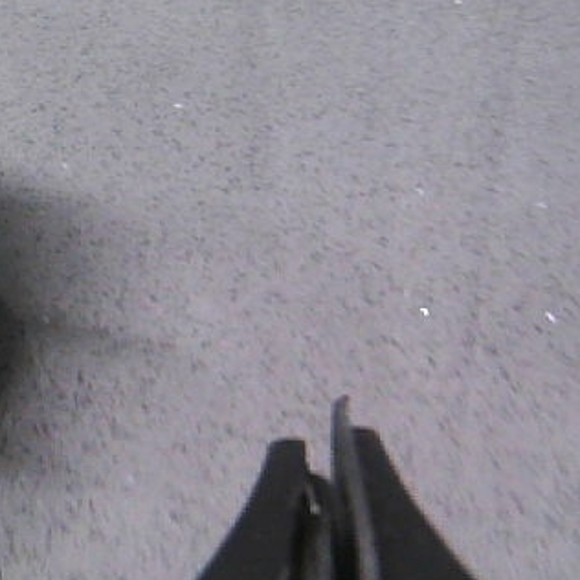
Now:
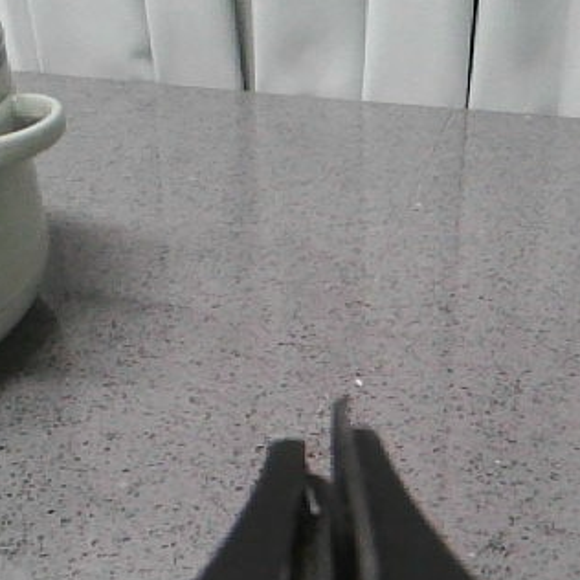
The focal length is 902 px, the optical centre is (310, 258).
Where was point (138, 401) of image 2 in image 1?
[108, 518]
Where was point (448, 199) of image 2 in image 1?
[499, 142]
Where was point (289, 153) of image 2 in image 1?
[300, 55]
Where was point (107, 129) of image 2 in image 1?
[76, 11]
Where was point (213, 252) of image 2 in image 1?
[204, 243]
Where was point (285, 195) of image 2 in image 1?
[295, 136]
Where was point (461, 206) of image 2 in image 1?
[515, 156]
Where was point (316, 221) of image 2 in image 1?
[333, 184]
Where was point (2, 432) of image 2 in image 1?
out of view
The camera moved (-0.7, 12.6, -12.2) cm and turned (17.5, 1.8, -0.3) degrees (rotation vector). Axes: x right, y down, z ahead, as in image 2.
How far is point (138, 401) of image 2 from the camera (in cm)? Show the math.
In image 1: (108, 518)
Lens distortion: small
With the camera's turn undone = (108, 518) rotated by (-17.5, -1.8, 0.3) degrees = (42, 859)
Shift in y = 859 - 401 = 458 px
Pixels from centre = 859 - 258 = 601 px
Depth = (focal length * move down - pixels from centre * move ahead) / shift = (902 * 12.6 - 601 * (-12.2)) / 458 = (11365.2 - (-7332.2)) / 458 = 18697.4 / 458 = 40.8 cm
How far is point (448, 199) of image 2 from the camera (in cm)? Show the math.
In image 1: (499, 142)
Lens distortion: small
With the camera's turn undone = (499, 142) rotated by (-17.5, -1.8, 0.3) degrees = (471, 421)
Shift in y = 421 - 199 = 222 px
Pixels from centre = 421 - 258 = 163 px
Depth = (focal length * move down - pixels from centre * move ahead) / shift = (902 * 12.6 - 163 * (-12.2)) / 222 = (11365.2 - (-1988.6)) / 222 = 13353.8 / 222 = 60.2 cm
